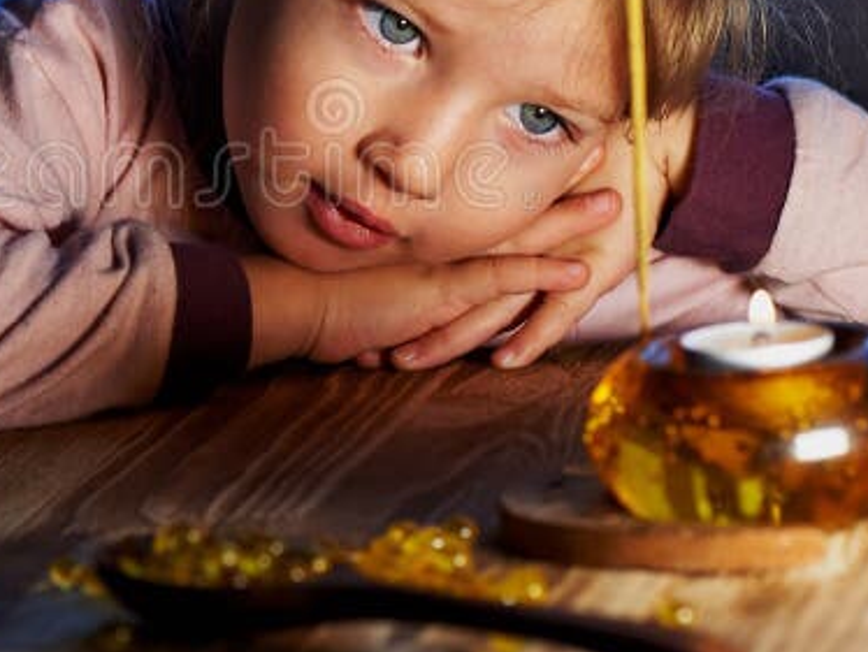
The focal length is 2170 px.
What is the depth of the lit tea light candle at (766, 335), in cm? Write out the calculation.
Edge pixels: (678, 338), (835, 338)
True size ≈ 5.8 cm
Size in pixels = 835 − 678 = 157 px
Distance from the camera = focal length × true size / size in pixels = 2170 × 5.8 / 157 = 80.2 cm
